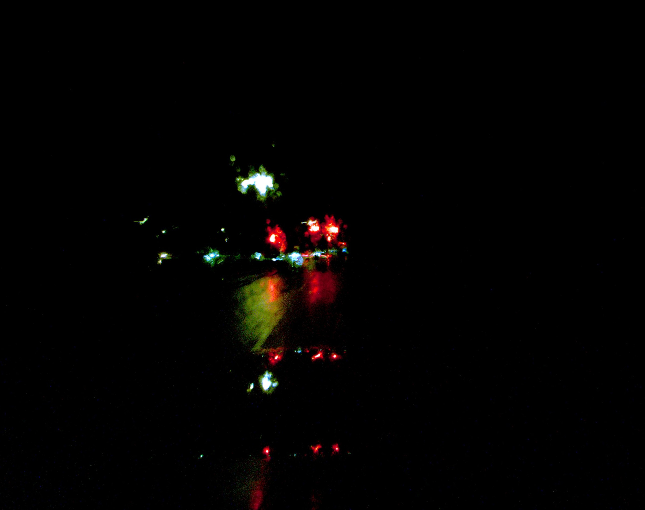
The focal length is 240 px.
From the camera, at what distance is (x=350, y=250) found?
153 ft

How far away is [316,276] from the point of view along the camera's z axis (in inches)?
620

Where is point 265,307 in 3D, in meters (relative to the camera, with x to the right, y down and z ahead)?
(-1.73, 1.50, 6.80)

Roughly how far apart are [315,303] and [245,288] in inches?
173

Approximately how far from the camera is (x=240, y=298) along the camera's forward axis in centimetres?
818

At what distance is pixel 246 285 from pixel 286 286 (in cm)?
192

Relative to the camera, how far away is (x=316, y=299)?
312 inches

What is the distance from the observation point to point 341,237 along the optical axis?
46679mm

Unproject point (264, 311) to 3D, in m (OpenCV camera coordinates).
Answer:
(-1.66, 1.52, 6.39)

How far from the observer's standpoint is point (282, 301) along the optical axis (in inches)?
297

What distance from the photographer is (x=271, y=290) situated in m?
9.91

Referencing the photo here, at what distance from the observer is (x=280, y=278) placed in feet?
47.6

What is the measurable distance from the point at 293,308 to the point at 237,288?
456cm

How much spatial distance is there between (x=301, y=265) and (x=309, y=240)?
609cm

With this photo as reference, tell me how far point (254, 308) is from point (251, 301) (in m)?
0.89

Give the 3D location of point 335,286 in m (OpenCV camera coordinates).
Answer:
(0.38, 1.52, 11.33)

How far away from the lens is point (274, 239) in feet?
114
